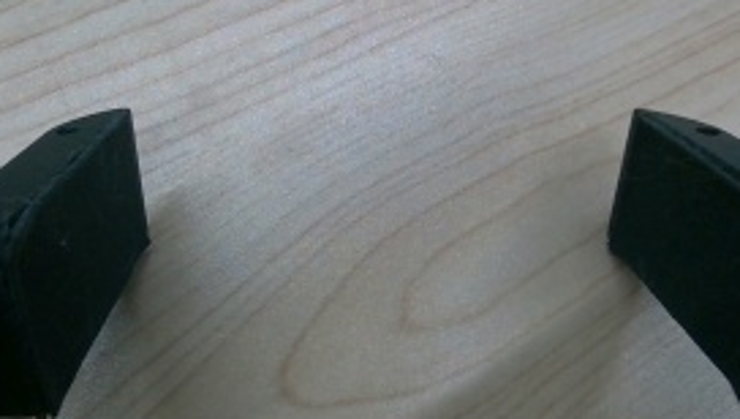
The camera sees point (670, 58) at a depth of 12 cm.
The depth of point (289, 219) is 10 cm.
In this image, the depth of point (292, 142) is roughly 11 cm.
Between point (428, 14) and point (627, 387), the one that lies farther from the camera is point (428, 14).
